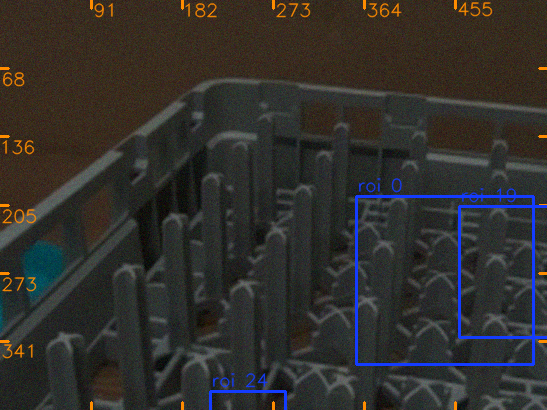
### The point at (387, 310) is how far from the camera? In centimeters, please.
around 38.8 centimeters

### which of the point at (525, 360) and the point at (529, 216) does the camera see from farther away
the point at (529, 216)

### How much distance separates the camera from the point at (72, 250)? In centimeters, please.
around 37.5 centimeters

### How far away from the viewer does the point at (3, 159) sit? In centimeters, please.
around 69.8 centimeters

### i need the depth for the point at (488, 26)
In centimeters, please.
around 54.6 centimeters

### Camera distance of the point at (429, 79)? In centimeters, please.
around 57.6 centimeters

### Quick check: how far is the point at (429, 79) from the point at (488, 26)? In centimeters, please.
around 6.1 centimeters

